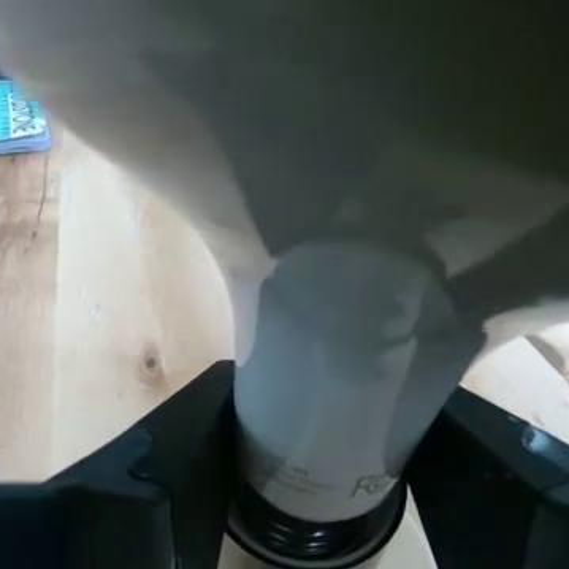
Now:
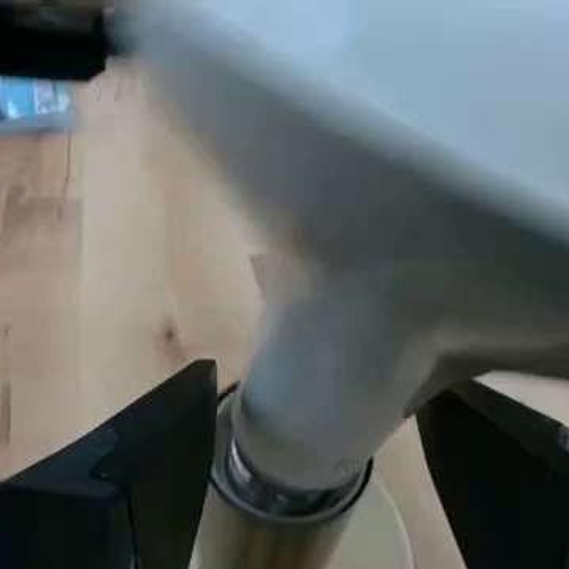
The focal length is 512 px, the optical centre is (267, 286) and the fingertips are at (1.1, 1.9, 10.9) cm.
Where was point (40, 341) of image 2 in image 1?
[8, 377]
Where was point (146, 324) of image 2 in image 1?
[126, 352]
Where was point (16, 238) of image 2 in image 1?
out of view
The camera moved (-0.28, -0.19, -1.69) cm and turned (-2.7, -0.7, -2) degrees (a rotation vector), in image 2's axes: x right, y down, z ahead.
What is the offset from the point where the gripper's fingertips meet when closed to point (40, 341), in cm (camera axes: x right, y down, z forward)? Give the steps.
In image 1: (8, 377)
Lens distortion: small
Without the rotation = (8, 377) rotated by (2.7, 0.7, 2) degrees = (15, 343)
Parallax in x = 15 - 40 = -25 px
Pixels from centre = 15 - 267 = -252 px
Depth = (focal length * move right - pixels from centre * move ahead) / parallax = (512 * (-0.28) - (-252) * (-1.69)) / (-25) = (-143.36 - 425.88) / (-25) = -569.24 / (-25) = 22.8 cm
Right of the camera = (x - centre x) * depth / focal length = (40 - 267) * 22.8 / 512 = -10.1 cm
Down from the camera = (y - centre y) * depth / focal length = (341 - 286) * 22.8 / 512 = 2.4 cm
From the fingertips = (right, down, depth) - fingertips = (-10.1, 2.4, 22.8) - (1.1, 1.9, 10.9) = (-11.2, 0.5, 11.9) cm
Between the fingers? no
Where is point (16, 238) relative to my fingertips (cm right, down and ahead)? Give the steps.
In image 1: out of view, so can't triangulate
Estimated depth: about 27.1 cm
Right of the camera = (x - centre x) * depth / focal length = (16 - 267) * 27.1 / 512 = -13.3 cm
Down from the camera = (y - centre y) * depth / focal length = (238 - 286) * 27.1 / 512 = -2.5 cm
From the fingertips = (right, down, depth) - fingertips = (-13.3, -2.5, 27.1) - (1.1, 1.9, 10.9) = (-14.4, -4.4, 16.2) cm
Between the fingers? no
